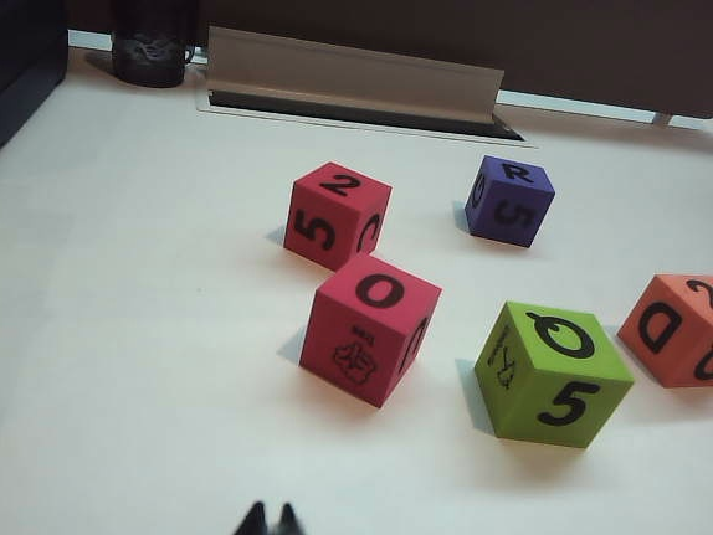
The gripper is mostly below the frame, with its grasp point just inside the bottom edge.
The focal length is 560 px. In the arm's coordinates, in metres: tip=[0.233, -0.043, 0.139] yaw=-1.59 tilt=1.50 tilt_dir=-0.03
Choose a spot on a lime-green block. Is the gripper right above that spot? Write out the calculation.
Lime-green block: at (554, 377)
Where the gripper would land: below the image
Error right in the image ≈ 0.124 m
Error up in the image ≈ 0.142 m
Image right, in the arm's axes = (cos(yaw), sin(yaw)) = (cos(-1.59), sin(-1.59)) = (-0.019, -1.000)
Image up, in the arm's axes = (-sin(yaw), cos(yaw)) = (1.000, -0.019)
Move = error right · image right + error up · image up = 0.124 · (-0.019, -1.000) + 0.142 · (1.000, -0.019) = (0.140, -0.127) m
Target = tip + move = (0.233, -0.043) + (0.140, -0.127) = (0.373, -0.170) m
Length of the move = √(0.140² + (-0.127)²) = 0.189 m
Lined up (within 0.02 m)? 0.189 ≥ 0.02, so no
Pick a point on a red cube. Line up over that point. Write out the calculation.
Red cube: at (372, 309)
Where the gripper would land: below the image
Error right in the image ≈ 0.038 m
Error up in the image ≈ 0.165 m
Image right, in the arm's axes = (cos(yaw), sin(yaw)) = (cos(-1.59), sin(-1.59)) = (-0.019, -1.000)
Image up, in the arm's axes = (-sin(yaw), cos(yaw)) = (1.000, -0.019)
Move = error right · image right + error up · image up = 0.038 · (-0.019, -1.000) + 0.165 · (1.000, -0.019) = (0.164, -0.041) m
Target = tip + move = (0.233, -0.043) + (0.164, -0.041) = (0.397, -0.084) m
Length of the move = √(0.164² + (-0.041)²) = 0.169 m
Lined up already (within 0.02 m)? 0.169 ≥ 0.02, so no
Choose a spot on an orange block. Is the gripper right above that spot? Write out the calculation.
Orange block: at (667, 329)
Where the gripper would land: below the image
Error right in the image ≈ 0.231 m
Error up in the image ≈ 0.225 m
Image right, in the arm's axes = (cos(yaw), sin(yaw)) = (cos(-1.59), sin(-1.59)) = (-0.019, -1.000)
Image up, in the arm's axes = (-sin(yaw), cos(yaw)) = (1.000, -0.019)
Move = error right · image right + error up · image up = 0.231 · (-0.019, -1.000) + 0.225 · (1.000, -0.019) = (0.221, -0.235) m
Target = tip + move = (0.233, -0.043) + (0.221, -0.235) = (0.454, -0.278) m
Length of the move = √(0.221² + (-0.235)²) = 0.323 m
Lined up (within 0.02 m)? 0.323 ≥ 0.02, so no
